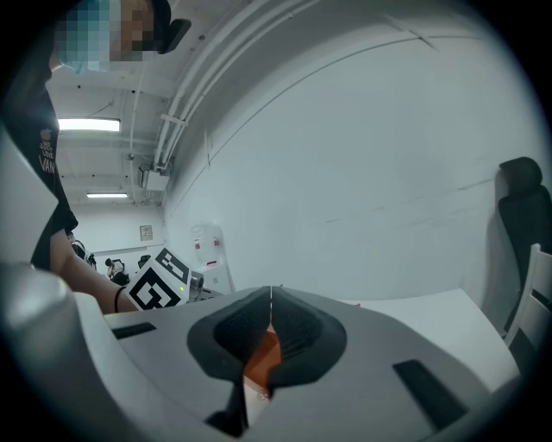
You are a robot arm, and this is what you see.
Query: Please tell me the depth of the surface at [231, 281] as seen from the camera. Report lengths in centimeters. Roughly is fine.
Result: Roughly 123cm.
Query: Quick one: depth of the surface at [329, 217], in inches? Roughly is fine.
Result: 26in.
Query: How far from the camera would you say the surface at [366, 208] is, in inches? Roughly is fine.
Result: Maybe 22in.
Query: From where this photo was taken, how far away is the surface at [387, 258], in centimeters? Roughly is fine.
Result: The surface at [387, 258] sits about 49cm away.
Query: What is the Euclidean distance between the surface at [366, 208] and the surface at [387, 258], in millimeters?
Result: About 263mm apart.
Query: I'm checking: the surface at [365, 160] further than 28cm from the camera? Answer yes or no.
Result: yes
